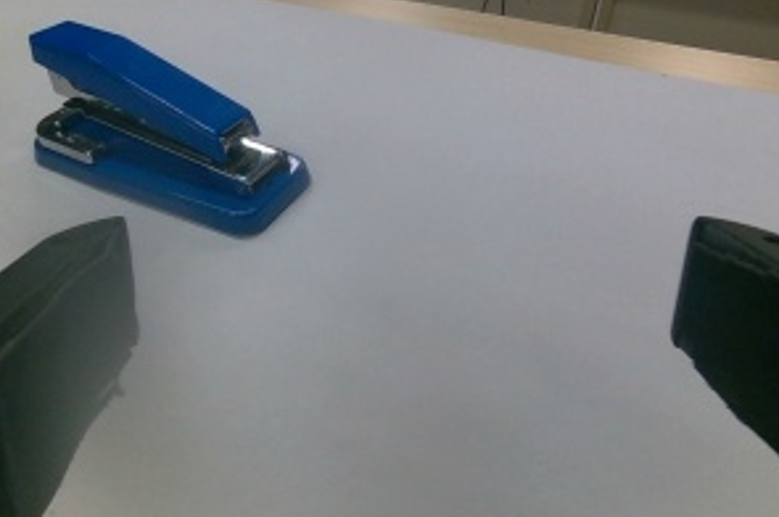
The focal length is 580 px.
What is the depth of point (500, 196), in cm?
24.6
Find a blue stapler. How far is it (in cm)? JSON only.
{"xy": [146, 135], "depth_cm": 24.7}
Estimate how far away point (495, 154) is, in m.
0.27
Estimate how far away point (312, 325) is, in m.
0.19
